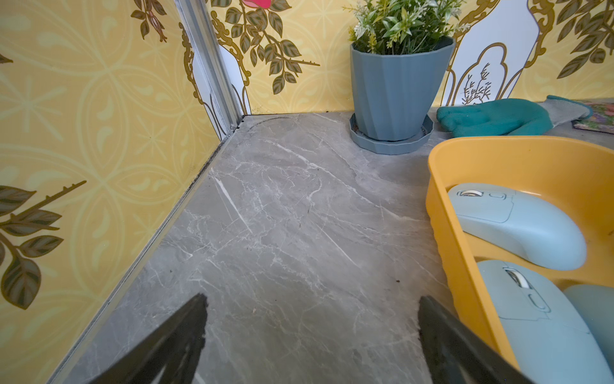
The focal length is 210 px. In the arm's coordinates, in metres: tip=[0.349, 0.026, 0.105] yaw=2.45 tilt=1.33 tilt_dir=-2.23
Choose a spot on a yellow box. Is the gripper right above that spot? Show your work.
Yellow box: at (441, 206)
Where the gripper would land: (323, 366)
Error right in the picture ~ 0.109 m
Error up in the picture ~ 0.089 m
Picture right, in the arm's axes = (cos(yaw), sin(yaw)) = (cos(2.45), sin(2.45)) = (-0.770, 0.638)
Picture up, in the arm's axes = (-sin(yaw), cos(yaw)) = (-0.638, -0.770)
Move = error right * picture right + error up * picture up = 0.109 * (-0.770, 0.638) + 0.089 * (-0.638, -0.770) = (-0.141, 0.001) m
Target = tip + move = (0.349, 0.026) + (-0.141, 0.001) = (0.208, 0.027) m
Length of the move = sqrt((-0.141)**2 + 0.001**2) = 0.141 m
Lined up (within 0.02 m)? 0.141 >= 0.02, so no
